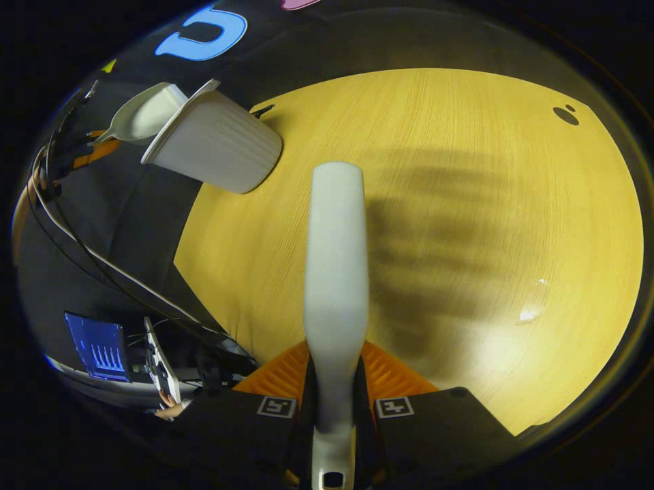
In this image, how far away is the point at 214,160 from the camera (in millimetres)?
330

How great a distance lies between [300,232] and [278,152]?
222mm

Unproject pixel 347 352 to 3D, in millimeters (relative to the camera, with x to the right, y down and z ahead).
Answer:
(10, 59, 93)

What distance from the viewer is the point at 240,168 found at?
0.379 meters

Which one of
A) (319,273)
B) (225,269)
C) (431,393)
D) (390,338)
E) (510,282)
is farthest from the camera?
(225,269)

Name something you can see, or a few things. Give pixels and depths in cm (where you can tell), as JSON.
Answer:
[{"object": "dustpan", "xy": [144, 115]}, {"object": "bin", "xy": [215, 146], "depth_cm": 31.1}, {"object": "lit blue screen", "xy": [96, 347]}, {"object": "small broom", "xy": [336, 258], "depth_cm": 10.4}, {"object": "wooden table", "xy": [508, 203], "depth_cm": 17.7}]

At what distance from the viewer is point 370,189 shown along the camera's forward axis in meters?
0.284

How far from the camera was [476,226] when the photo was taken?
7.76 inches

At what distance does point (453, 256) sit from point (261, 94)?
783 mm

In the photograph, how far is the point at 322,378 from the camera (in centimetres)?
9.2

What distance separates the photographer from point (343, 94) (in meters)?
0.375

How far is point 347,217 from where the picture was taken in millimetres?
112

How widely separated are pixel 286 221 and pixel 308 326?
11.18 inches

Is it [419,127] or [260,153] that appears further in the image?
[260,153]

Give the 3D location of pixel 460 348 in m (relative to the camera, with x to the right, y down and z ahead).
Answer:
(0.141, 0.124, 0.175)

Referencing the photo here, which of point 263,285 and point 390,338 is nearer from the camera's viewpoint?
point 390,338

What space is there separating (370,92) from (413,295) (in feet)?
1.403

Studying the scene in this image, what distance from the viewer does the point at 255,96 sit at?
0.564 meters
